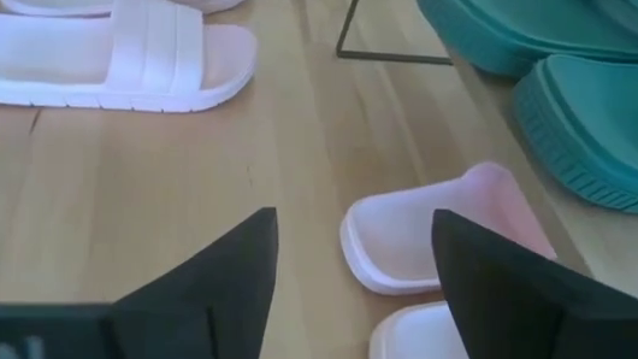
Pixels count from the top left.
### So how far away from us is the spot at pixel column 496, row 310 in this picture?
approx. 2.9 inches

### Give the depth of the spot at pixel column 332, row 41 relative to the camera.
approx. 17.6 inches

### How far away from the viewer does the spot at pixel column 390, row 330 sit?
approx. 9.9 inches

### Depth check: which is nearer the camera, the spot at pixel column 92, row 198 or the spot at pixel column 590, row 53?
the spot at pixel column 590, row 53

